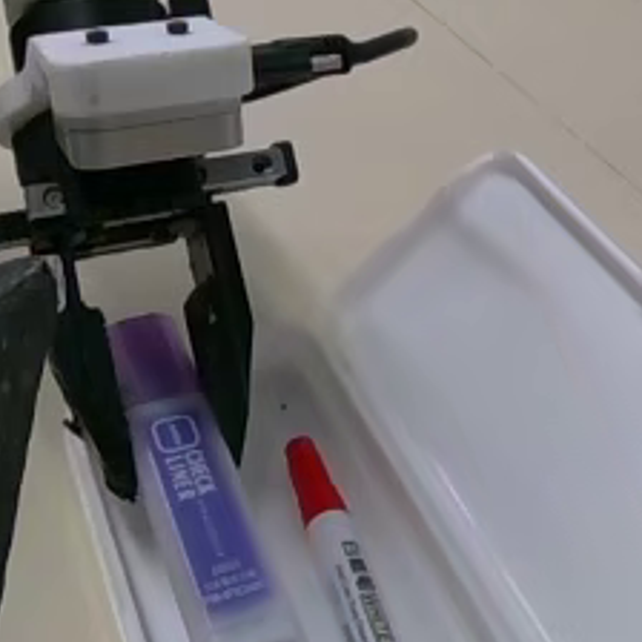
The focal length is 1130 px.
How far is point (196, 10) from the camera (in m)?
0.34
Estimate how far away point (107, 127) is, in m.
0.26
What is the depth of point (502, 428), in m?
0.32
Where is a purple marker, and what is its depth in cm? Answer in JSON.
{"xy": [236, 620], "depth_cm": 27.0}
